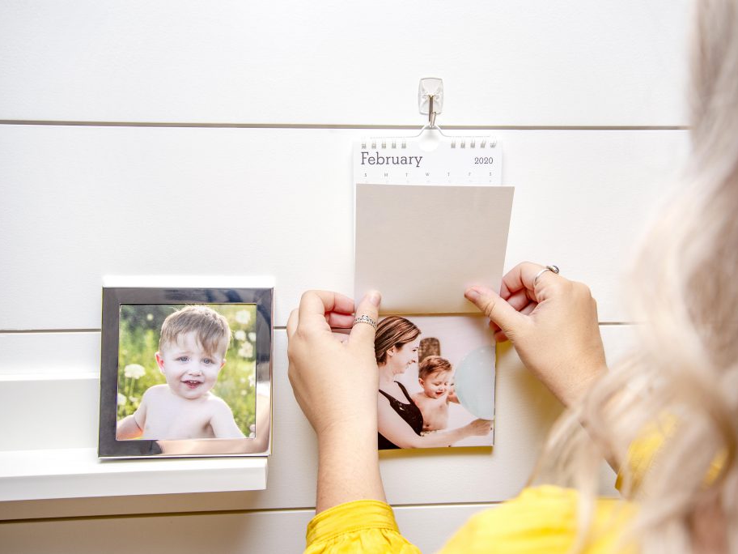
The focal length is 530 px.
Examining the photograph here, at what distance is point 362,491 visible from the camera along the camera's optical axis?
47 cm

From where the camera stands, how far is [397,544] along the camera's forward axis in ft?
1.47

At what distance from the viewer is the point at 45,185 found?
549mm

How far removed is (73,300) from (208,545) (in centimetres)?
30

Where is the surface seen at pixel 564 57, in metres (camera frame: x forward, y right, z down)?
(0.56, 0.21, -0.23)

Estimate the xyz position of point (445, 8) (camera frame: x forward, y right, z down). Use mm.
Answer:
(550, 80, -278)

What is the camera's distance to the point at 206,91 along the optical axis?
0.55m

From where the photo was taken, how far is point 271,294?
1.81 ft

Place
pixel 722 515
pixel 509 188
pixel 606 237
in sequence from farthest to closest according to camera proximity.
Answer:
pixel 606 237 → pixel 509 188 → pixel 722 515

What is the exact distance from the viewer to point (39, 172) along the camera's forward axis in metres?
0.55

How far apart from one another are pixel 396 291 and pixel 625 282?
0.90ft

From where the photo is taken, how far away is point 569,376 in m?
0.52

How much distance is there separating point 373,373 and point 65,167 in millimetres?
374

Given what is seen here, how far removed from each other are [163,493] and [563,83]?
580 millimetres

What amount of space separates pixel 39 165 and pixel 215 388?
11.3 inches

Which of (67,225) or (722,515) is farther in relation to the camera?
(67,225)

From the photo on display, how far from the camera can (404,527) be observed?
582 mm

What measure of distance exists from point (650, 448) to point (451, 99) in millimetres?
383

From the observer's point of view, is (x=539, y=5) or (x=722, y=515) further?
(x=539, y=5)

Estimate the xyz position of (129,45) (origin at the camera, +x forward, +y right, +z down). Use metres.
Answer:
(0.54, -0.24, -0.23)

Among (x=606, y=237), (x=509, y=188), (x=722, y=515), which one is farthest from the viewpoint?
(x=606, y=237)

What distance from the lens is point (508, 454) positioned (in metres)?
0.59
